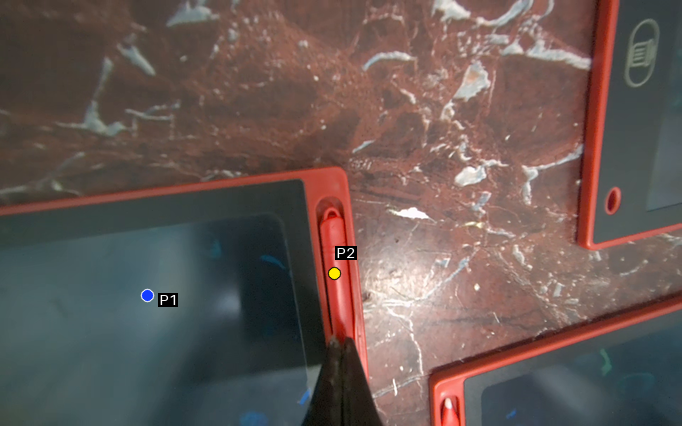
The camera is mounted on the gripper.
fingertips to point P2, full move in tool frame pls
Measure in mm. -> Left 2 millimeters, up 29 millimeters and forward 7 millimeters
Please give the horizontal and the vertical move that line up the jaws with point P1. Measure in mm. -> Left 67 millimeters and up 26 millimeters
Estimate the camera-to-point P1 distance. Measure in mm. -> Approx. 83 millimeters
